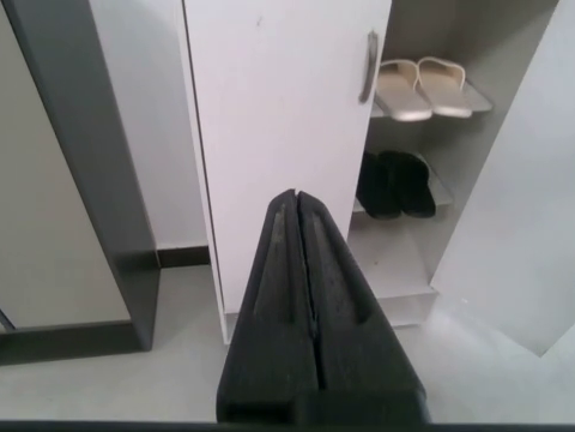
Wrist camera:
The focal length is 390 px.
Depth of the point at column 79, row 88 from the viewer, in mm? Number only. Answer: 602
Depth to the point at column 290, row 45, please. Give it in mm. Number only. Answer: 504
Give the 3D distance separating the floor at column 122, row 384 and the point at column 525, row 250. Give it in mm. Number only. Answer: 886
need distance the point at column 395, row 69 to the point at column 510, row 55
Give it in mm. Number only. Answer: 182
In this picture, how far from the camera is the floor at column 122, row 384, in mm? Number only. Answer: 870
Where along the depth axis is the point at column 442, row 147, counting from the camera, in mm? Number only. Answer: 860
Which sits closer to the camera, the point at column 461, row 341 or the point at column 525, row 250, in this frame? Answer: point at column 525, row 250
At what distance from the camera does the point at column 510, row 55 appear, in mm? Number only. Answer: 647
